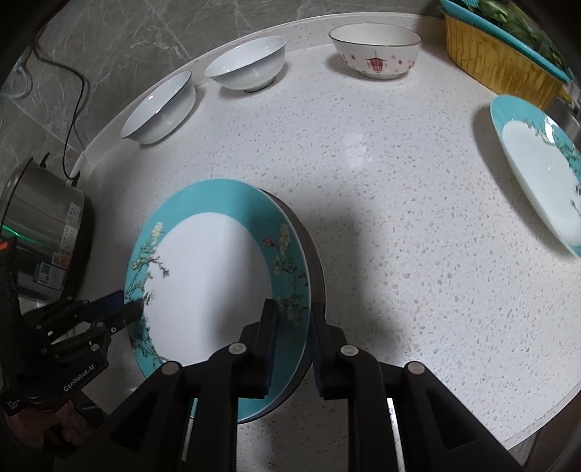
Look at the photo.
What's the camera depth reading for the point at (376,91)? 7.7in
What's the depth of the teal plate near (218,276) in this frame? 6.6in
